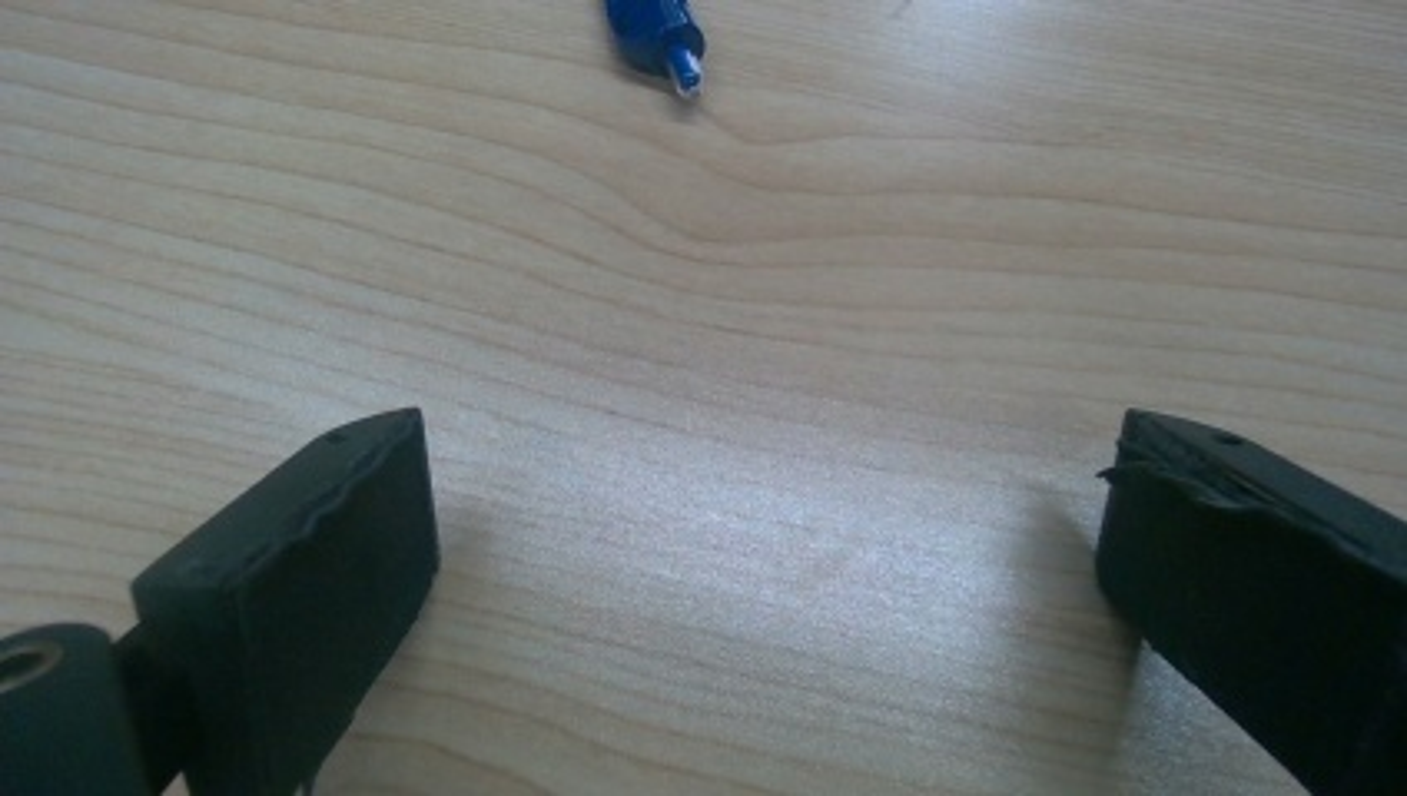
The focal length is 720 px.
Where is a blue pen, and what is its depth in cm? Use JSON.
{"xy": [652, 51], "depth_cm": 13.9}
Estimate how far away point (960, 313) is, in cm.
11.9
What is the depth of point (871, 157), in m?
0.133
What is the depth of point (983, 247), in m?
0.124
